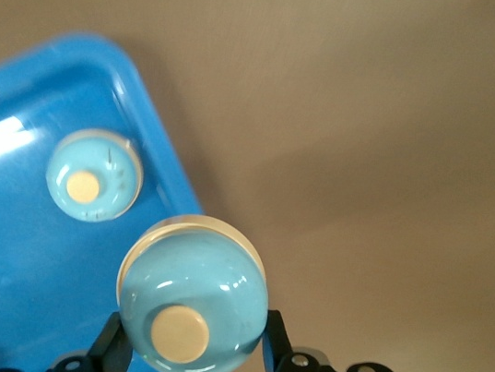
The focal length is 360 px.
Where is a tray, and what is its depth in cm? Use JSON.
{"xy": [5, 287], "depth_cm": 27.6}
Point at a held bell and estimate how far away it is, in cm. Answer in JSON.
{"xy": [193, 310], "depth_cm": 11.7}
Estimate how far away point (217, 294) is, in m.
0.118
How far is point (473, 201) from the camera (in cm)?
28.9
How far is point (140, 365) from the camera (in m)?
0.297
